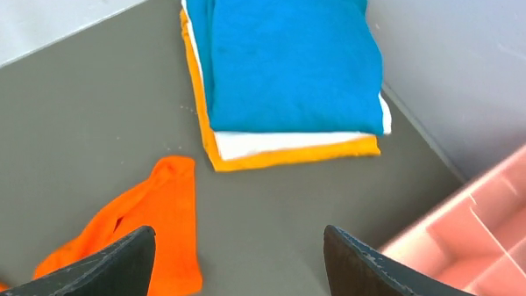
**Question:** Which sideways move, left or right, lines the gripper up with the orange fabric near <365, 146>?
**Answer:** right

**Question:** For the pink compartment tray near <470, 244>, the stationary target, which direction must the orange fabric near <365, 146> be moved horizontally in the image?
**Answer:** right

**Question:** Using the orange fabric near <365, 146> as the origin, is the pink compartment tray near <470, 244> up or down along the image's vertical axis?
**Answer:** down

